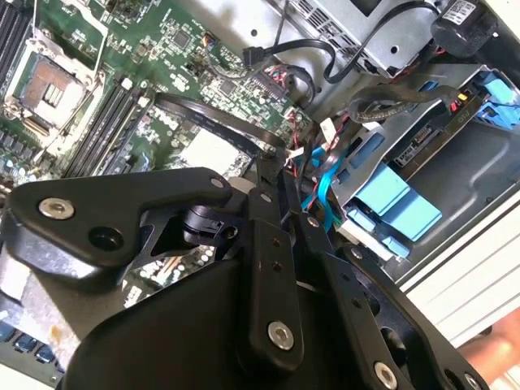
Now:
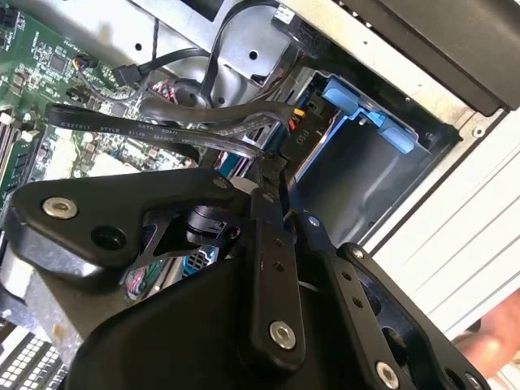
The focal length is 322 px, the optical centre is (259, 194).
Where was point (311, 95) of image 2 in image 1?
[471, 85]
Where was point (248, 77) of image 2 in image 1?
[384, 68]
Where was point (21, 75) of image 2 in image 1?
[145, 46]
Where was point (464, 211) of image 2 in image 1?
[511, 213]
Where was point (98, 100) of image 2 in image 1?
[211, 76]
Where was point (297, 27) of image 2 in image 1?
[467, 28]
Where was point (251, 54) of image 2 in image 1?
[392, 48]
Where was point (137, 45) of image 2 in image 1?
[253, 31]
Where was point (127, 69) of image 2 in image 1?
[255, 50]
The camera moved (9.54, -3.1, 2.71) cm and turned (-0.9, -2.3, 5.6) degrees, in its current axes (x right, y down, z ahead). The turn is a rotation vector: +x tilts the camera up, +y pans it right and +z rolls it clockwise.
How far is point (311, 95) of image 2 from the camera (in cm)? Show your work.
Match in image 1: (471, 85)
Lens distortion: small
With the camera's turn undone = (471, 85) rotated by (0.9, 2.3, -5.6) degrees = (479, 55)
Shift in x = 479 - 311 = 168 px
Pixels from centre = 479 - 259 = 220 px
Depth = (focal length * move right - pixels from centre * move ahead) / shift = (322 * 9.54 - 220 * 2.71) / 168 = (3071.88 - 596.2) / 168 = 2475.68 / 168 = 14.7 cm
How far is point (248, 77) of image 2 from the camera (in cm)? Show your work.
Match in image 1: (384, 68)
Lens distortion: small
With the camera's turn undone = (384, 68) rotated by (0.9, 2.3, -5.6) degrees = (386, 48)
Shift in x = 386 - 248 = 138 px
Pixels from centre = 386 - 259 = 127 px
Depth = (focal length * move right - pixels from centre * move ahead) / shift = (322 * 9.54 - 127 * 2.71) / 138 = (3071.88 - 344.17) / 138 = 2727.71 / 138 = 19.8 cm
